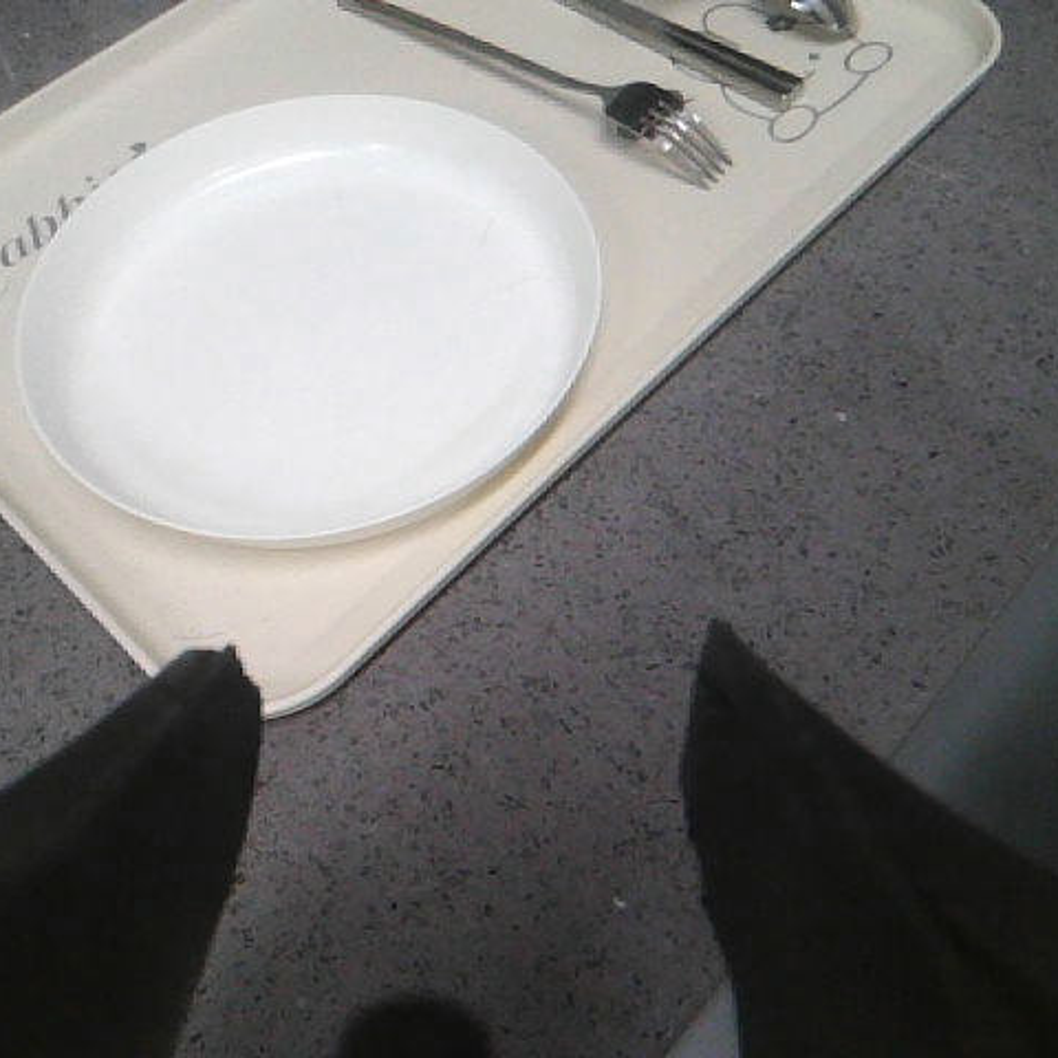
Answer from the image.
The z-distance from the camera to the fork is 38 cm.
The span of the white plate from edge to edge is 18 cm.
The real-world distance between the fork @ <649, 111> and the white plate @ <320, 309> is approximately 14 cm.
The photo places the white plate at a depth of 36 cm.
